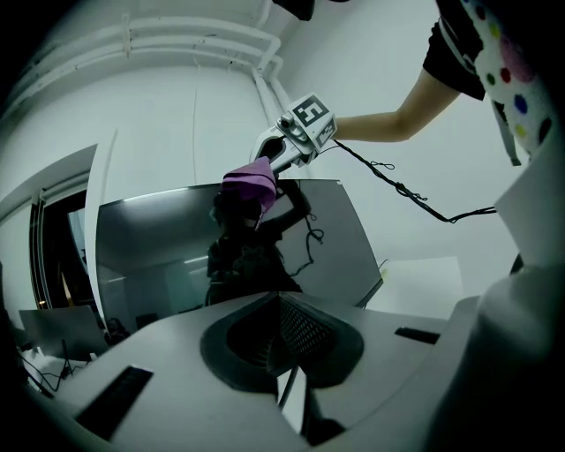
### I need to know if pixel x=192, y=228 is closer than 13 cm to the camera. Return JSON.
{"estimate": false}

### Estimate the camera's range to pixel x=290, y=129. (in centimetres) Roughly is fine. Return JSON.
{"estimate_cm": 23}

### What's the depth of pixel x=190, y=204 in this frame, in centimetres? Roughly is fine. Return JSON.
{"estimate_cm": 20}

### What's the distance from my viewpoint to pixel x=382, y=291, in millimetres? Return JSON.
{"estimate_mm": 448}

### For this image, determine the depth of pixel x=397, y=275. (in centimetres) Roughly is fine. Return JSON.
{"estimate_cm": 51}

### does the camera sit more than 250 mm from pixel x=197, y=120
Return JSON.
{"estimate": true}

